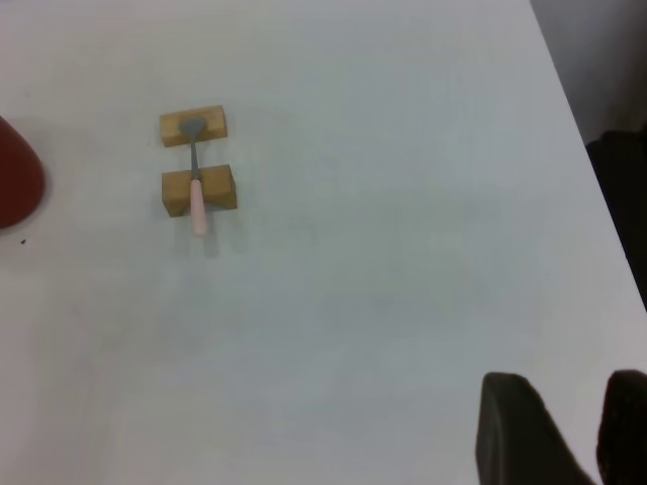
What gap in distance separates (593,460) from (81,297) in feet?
1.364

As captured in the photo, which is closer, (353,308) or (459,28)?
(353,308)

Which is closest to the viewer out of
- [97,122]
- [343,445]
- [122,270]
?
[343,445]

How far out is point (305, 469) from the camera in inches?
17.61

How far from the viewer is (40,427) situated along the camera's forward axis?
46.4 centimetres

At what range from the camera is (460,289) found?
20.24 inches

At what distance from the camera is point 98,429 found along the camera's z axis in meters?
0.463

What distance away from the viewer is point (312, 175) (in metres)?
0.573

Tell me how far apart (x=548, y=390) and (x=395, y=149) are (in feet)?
0.835

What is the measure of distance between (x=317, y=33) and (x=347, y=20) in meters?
0.037

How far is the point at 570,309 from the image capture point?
0.503 metres

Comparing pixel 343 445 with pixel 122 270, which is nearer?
pixel 343 445

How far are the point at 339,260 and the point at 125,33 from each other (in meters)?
0.358

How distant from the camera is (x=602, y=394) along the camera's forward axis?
469 mm

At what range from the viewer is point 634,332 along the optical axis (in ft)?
1.614

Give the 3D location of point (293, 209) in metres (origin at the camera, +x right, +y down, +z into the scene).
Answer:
(-0.022, -0.035, 0.555)

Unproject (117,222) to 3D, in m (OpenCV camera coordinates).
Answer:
(-0.178, -0.022, 0.549)

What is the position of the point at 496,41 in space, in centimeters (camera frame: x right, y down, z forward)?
(18.8, -21.7, 65.1)

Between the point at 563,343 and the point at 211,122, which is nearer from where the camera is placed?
the point at 563,343

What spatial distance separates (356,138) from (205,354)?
0.250 meters

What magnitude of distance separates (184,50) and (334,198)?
0.246 meters

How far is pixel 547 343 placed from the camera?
0.490 m

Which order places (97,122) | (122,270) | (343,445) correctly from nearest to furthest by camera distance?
(343,445) → (122,270) → (97,122)
